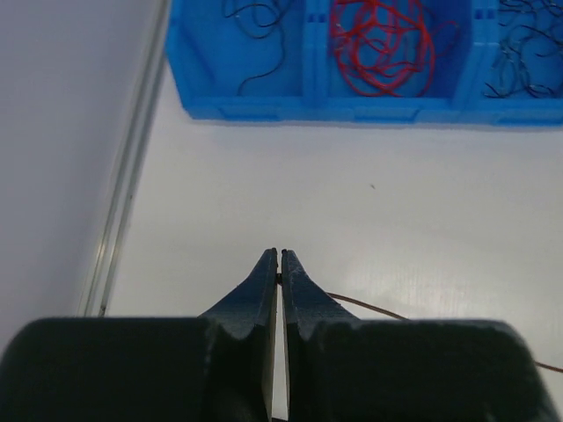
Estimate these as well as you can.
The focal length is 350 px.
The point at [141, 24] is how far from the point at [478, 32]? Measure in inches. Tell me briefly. Roughly 18.1 in.
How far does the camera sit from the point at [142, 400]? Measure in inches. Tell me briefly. It's roughly 1.1 in from the lens.
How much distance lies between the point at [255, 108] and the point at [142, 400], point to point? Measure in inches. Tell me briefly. I'd say 15.4 in.
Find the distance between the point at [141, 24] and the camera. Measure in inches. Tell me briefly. Somewhere near 20.1 in.
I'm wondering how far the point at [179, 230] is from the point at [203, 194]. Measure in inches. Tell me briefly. Roughly 2.2 in.
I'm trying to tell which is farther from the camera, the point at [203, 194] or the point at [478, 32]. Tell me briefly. I think the point at [203, 194].
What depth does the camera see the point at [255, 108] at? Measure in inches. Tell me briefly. Close to 15.4 in.
